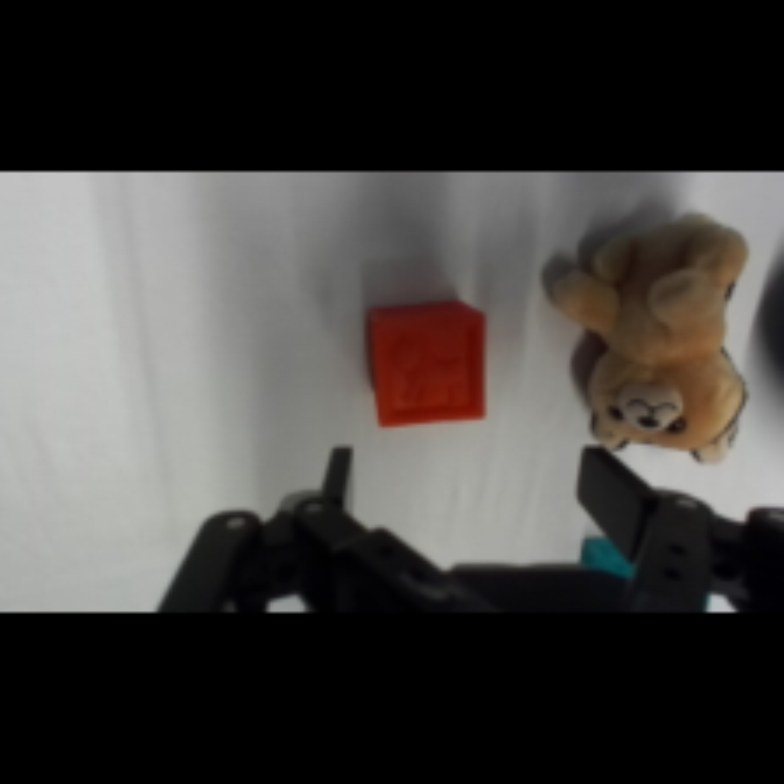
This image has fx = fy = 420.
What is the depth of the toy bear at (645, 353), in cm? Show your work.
Actual size ≈ 10.9 cm
Opposite edges: (645, 232), (645, 442)
Size in the image = 442 - 232 = 210 px
Distance from the camera = focal length × actual size / size in the image = 420 × 10.9 / 210 = 21.8 cm
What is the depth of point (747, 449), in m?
0.292
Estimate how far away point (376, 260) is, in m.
0.237
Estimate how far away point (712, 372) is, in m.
0.209
